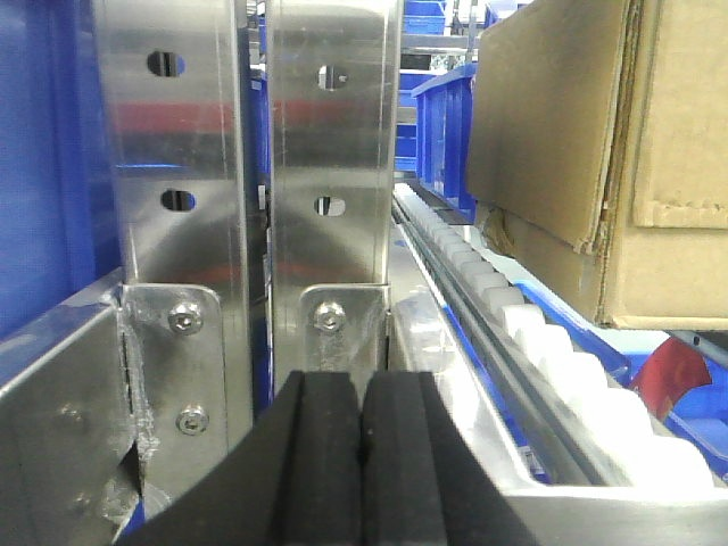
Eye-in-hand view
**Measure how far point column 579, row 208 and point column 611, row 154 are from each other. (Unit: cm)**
They're about 3.8 cm apart.

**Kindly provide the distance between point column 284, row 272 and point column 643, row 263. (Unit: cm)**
Best guess: 18.3 cm.

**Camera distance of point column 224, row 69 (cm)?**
It's about 19.6 cm away.

